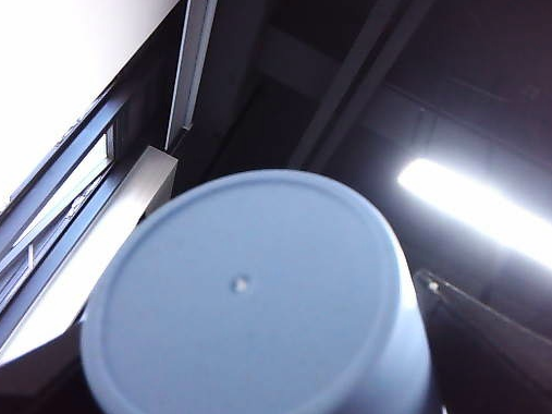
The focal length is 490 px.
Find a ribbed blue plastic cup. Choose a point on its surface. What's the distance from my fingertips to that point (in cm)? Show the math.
Where the fingertips would meet: at (288, 290), depth ~ 13.3 cm
Ribbed blue plastic cup: at (253, 323), depth ~ 8.0 cm
Ahead = object depth - fingertip depth = 8.0 - 13.3 = -5.3 cm
Right of the fingertips ~ -0.6 cm
Down from the fingertips ~ -0.5 cm
Straight-line distance = sqrt(ahead**2 + right**2 + down**2) = sqrt((-5.3)**2 + (-0.6)**2 + (-0.5)**2) = 5.4 cm
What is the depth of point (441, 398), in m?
0.112
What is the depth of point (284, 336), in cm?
7.7
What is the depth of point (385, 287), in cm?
8.0
